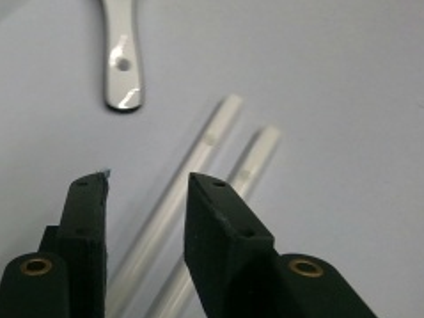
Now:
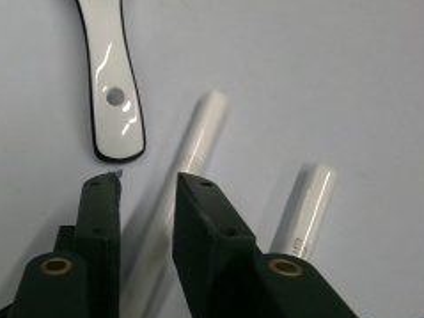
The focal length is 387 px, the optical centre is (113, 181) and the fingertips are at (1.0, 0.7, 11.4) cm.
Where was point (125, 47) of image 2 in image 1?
[134, 34]
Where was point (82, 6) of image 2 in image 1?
[104, 2]
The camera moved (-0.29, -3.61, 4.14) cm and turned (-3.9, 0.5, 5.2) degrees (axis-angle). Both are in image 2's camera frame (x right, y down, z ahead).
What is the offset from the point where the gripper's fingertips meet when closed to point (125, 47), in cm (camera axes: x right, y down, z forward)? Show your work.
In image 1: (134, 34)
Lens distortion: small
Corrected for the turn = (134, 34) rotated by (3.9, -0.5, -5.2) degrees = (116, 2)
Disparity in y = 2 - 47 = -45 px
Pixels from centre = 2 - 181 = -179 px
Depth = (focal length × move down - pixels from centre × move ahead) / disparity = (387 × (-3.61) - (-179) × 4.14) / (-45) = (-1397.07 - (-741.06)) / (-45) = -656.01 / (-45) = 14.6 cm
Right of the camera = (x - centre x) × depth / focal length = (125 - 113) × 14.6 / 387 = 0.5 cm
Down from the camera = (y - centre y) × depth / focal length = (47 - 181) × 14.6 / 387 = -5.1 cm
From the fingertips = (right, down, depth) - fingertips = (0.5, -5.1, 14.6) - (1.0, 0.7, 11.4) = (-0.5, -5.8, 3.2) cm
Would closing now pinch that exact spot? no
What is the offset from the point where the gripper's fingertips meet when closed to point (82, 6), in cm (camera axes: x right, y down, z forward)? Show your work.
In image 1: (104, 2)
Lens distortion: small
Corrected for the turn = (104, 2) rotated by (3.9, -0.5, -5.2) degrees = (82, -29)
Disparity in y = -29 - 6 = -35 px
Pixels from centre = -29 - 181 = -210 px
Depth = (focal length × move down - pixels from centre × move ahead) / disparity = (387 × (-3.61) - (-210) × 4.14) / (-35) = (-1397.07 - (-869.4)) / (-35) = -527.67 / (-35) = 15.1 cm
Right of the camera = (x - centre x) × depth / focal length = (82 - 113) × 15.1 / 387 = -1.2 cm
Down from the camera = (y - centre y) × depth / focal length = (6 - 181) × 15.1 / 387 = -6.8 cm
From the fingertips = (right, down, depth) - fingertips = (-1.2, -6.8, 15.1) - (1.0, 0.7, 11.4) = (-2.2, -7.5, 3.7) cm
Would closing now pinch that exact spot? no
